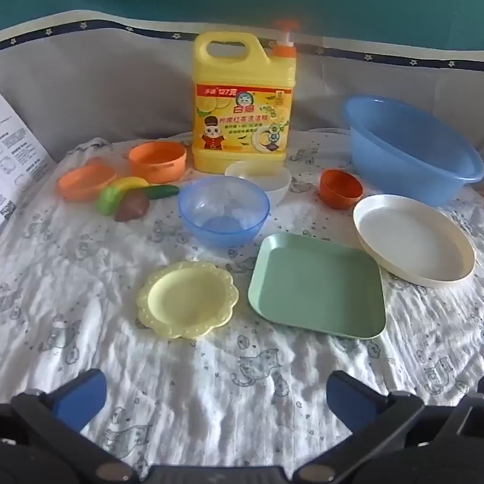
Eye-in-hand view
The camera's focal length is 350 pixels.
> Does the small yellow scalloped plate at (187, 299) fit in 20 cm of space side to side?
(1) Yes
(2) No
1
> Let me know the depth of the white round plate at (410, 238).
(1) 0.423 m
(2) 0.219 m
1
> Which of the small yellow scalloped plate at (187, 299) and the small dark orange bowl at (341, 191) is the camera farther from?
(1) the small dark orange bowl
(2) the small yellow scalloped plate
1
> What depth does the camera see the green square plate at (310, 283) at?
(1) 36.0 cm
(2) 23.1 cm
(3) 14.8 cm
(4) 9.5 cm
1
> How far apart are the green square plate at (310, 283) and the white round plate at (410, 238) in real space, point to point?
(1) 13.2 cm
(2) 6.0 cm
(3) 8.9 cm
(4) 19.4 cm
4
